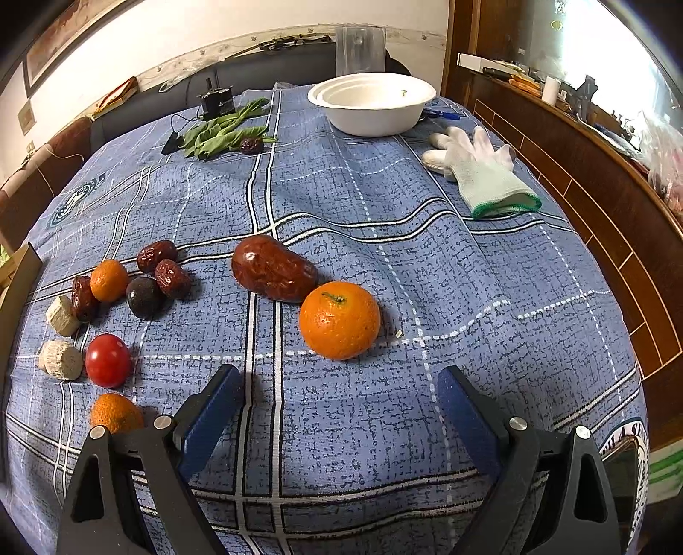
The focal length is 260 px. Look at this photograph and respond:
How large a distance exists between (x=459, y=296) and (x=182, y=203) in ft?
0.755

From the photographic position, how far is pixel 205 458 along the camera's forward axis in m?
0.066

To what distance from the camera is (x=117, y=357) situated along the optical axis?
0.322 feet

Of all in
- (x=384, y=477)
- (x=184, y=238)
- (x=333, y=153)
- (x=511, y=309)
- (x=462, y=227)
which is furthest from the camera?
(x=333, y=153)

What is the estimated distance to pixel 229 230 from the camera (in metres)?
0.173

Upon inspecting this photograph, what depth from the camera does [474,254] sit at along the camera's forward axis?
0.422ft

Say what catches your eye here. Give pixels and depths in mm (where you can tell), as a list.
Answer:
- wooden ledge [597,162]
- blue checked cloth [384,238]: 164 mm
- white glove [482,171]: 180 mm
- large orange [339,320]: 102 mm
- big red date [272,269]: 123 mm
- red tomato [107,360]

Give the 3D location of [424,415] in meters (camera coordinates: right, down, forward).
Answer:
(0.037, 0.051, 0.099)

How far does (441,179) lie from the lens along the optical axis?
0.678 feet

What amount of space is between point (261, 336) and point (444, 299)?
9.7 centimetres

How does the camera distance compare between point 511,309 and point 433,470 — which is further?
point 511,309

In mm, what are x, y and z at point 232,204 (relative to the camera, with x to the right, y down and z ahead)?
(-80, -69, 181)

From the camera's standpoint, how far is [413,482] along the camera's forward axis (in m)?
0.082

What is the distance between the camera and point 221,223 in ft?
0.586

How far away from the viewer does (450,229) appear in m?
0.143

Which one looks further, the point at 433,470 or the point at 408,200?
the point at 408,200

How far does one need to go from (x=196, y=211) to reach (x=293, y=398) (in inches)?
6.69

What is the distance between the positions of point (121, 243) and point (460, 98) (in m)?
1.198
